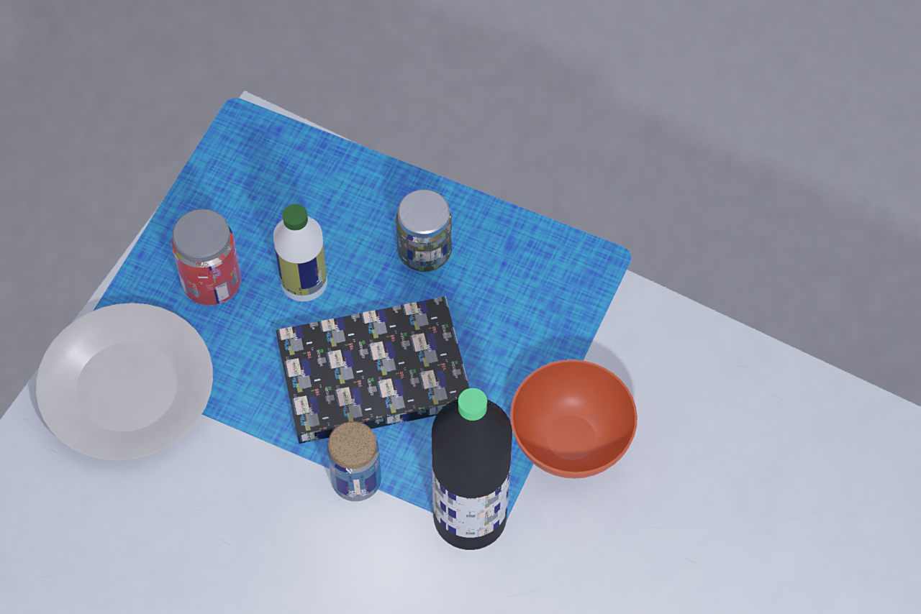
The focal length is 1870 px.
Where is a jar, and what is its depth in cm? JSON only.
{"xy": [354, 461], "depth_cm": 214.9}
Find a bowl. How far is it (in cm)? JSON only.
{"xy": [573, 418], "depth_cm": 229.3}
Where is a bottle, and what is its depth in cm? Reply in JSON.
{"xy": [300, 254], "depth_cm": 227.6}
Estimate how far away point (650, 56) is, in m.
3.336
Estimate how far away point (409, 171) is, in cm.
247.1
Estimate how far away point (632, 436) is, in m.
2.215
